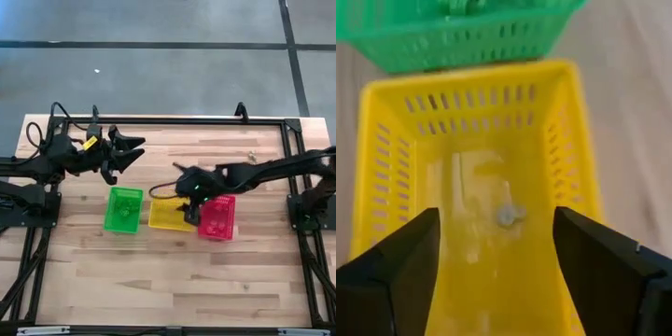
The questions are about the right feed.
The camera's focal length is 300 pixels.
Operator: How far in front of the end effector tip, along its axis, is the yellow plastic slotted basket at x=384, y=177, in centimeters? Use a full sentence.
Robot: Along the tool axis, the yellow plastic slotted basket at x=384, y=177 sits beyond the tool tip by 5.9 centimeters.
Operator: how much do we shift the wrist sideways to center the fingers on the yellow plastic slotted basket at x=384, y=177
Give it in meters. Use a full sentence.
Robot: To be in line with the yellow plastic slotted basket at x=384, y=177, the fingertips should slide 0.059 meters to the left.
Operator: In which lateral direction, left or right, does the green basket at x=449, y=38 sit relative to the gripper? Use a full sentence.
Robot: To reach the green basket at x=449, y=38, the hand has to go left.
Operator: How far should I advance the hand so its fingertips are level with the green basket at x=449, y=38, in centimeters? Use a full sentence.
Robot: Along where the gripper points, the separation between its tips and the green basket at x=449, y=38 is 10.3 centimeters.
